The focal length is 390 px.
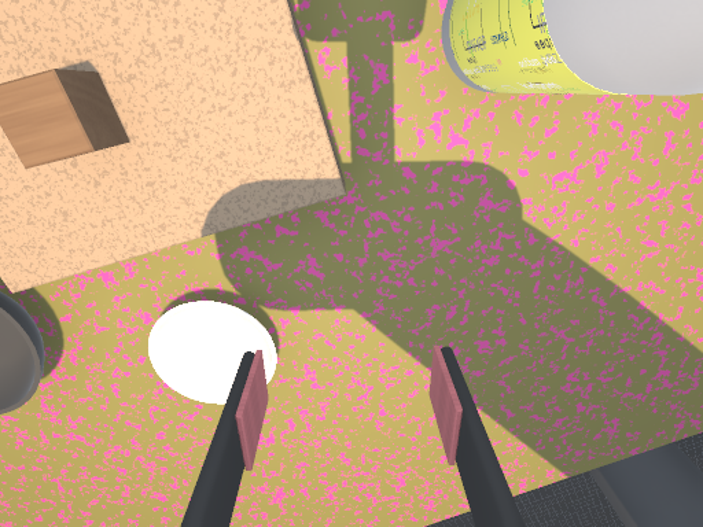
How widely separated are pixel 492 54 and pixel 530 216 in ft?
0.369

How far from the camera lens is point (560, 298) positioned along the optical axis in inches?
9.69

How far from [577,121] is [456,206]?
0.074 meters

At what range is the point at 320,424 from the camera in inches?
11.20

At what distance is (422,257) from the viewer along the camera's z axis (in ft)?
0.760

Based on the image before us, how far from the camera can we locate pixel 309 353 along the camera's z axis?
0.258 metres

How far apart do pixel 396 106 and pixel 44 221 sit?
0.595ft

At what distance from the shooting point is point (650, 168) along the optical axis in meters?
0.214

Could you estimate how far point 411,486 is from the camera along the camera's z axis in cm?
31.5

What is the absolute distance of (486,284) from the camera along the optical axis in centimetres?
24.1

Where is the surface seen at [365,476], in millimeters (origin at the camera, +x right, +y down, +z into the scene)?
(12, 170, 309)

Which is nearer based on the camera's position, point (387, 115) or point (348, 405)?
point (387, 115)

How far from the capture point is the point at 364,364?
10.35 inches

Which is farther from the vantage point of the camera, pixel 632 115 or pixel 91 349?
pixel 91 349

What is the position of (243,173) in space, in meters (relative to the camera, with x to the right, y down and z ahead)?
(-0.050, -0.042, 0.180)

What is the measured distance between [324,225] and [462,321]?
0.359 feet
